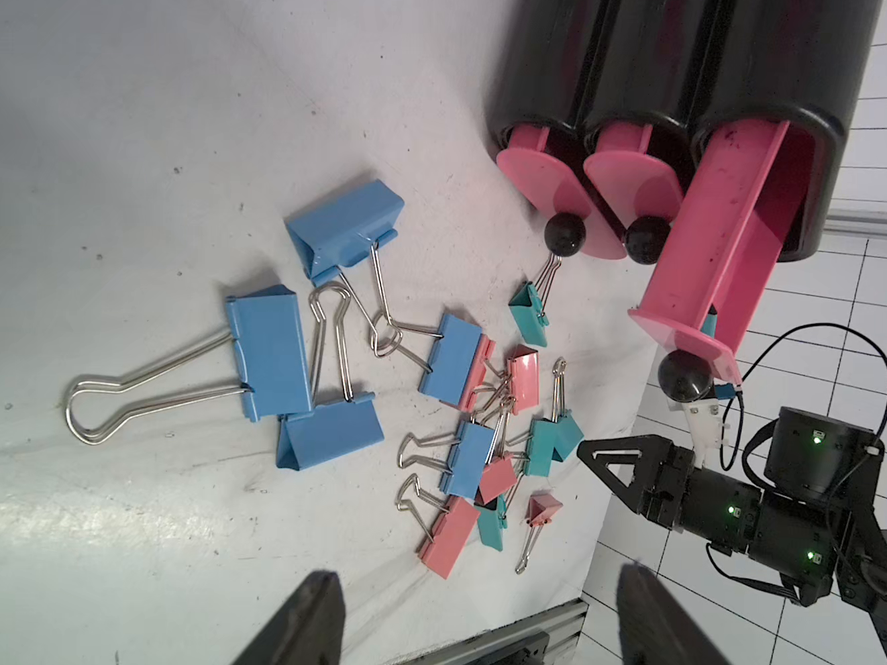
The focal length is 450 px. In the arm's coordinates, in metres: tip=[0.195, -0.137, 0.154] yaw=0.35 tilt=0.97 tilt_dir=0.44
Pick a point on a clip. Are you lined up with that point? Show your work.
Clip: at (264, 332)
Spot straight below the gripper: (161, 389)
Offset right in the image ≈ 0.037 m
Offset up in the image ≈ 0.011 m
Image right, in the arm's axes = (cos(yaw), sin(yaw)) = (cos(0.35), sin(0.35)) = (0.939, 0.343)
Image up, in the arm's axes = (-sin(yaw), cos(yaw)) = (-0.343, 0.939)
Move = offset right × image right + offset up × image up = 0.037 × (0.939, 0.343) + 0.011 × (-0.343, 0.939) = (0.031, 0.023) m
Goal = tip + move = (0.195, -0.137) + (0.031, 0.023) = (0.226, -0.114) m
Length of the move = √(0.031² + 0.023²) = 0.039 m
Lined up (within 0.02 m)? 0.039 ≥ 0.02, so no
